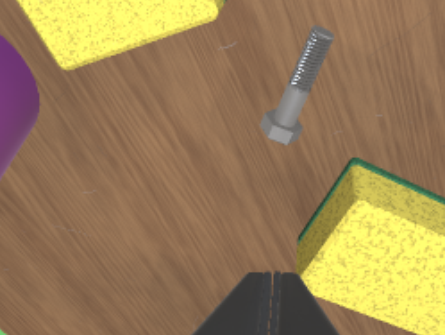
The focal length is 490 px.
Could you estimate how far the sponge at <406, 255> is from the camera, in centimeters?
20.4 centimeters
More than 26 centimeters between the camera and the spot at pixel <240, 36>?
no
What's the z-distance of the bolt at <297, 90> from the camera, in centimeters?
19.8 centimeters
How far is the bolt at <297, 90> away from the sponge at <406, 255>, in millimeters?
86 millimeters
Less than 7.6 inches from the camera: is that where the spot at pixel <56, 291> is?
no
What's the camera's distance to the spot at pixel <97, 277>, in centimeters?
29.6 centimeters
